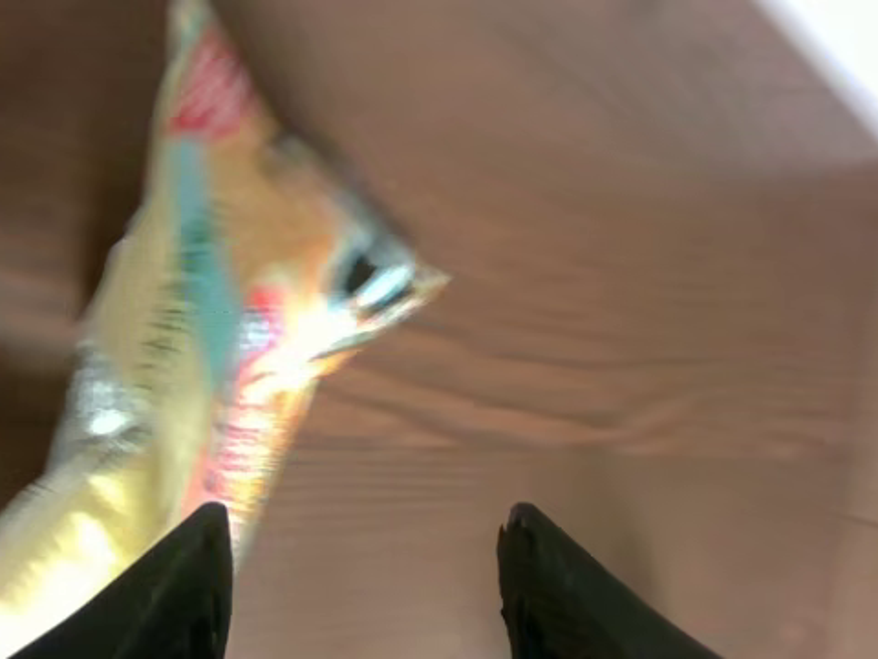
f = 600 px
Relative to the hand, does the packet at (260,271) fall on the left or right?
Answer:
Left
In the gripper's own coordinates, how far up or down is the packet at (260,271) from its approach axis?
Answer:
Up by 2.2 cm
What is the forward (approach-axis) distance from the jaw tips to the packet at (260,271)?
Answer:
6.4 cm
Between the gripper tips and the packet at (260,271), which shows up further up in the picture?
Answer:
The packet at (260,271)
